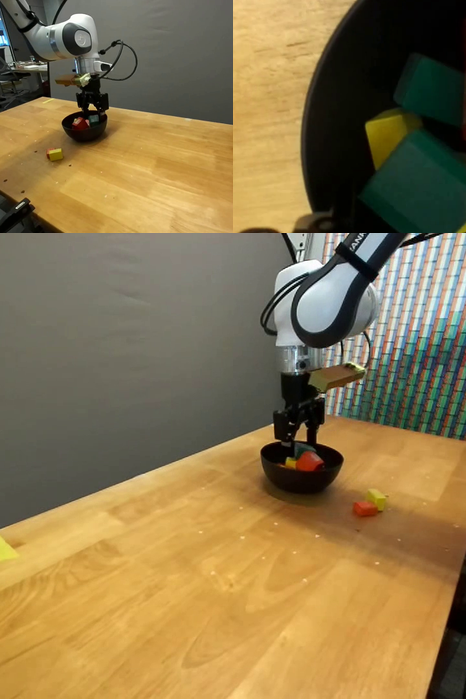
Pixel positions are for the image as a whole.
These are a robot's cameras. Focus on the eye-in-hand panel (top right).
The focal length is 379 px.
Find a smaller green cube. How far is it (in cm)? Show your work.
Pixel: (432, 90)
Opposite edges: (425, 116), (443, 64)
Size in the image = √((443 - 425)² + (116 - 64)²) = 55 px
Actual size ≈ 2.4 cm
Depth = focal length × actual size / size in the image = 379 × 2.4 / 55 = 16.5 cm
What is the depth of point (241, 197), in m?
0.233
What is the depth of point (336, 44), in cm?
14.2
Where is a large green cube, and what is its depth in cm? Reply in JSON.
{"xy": [426, 191], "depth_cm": 15.0}
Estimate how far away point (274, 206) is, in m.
0.233
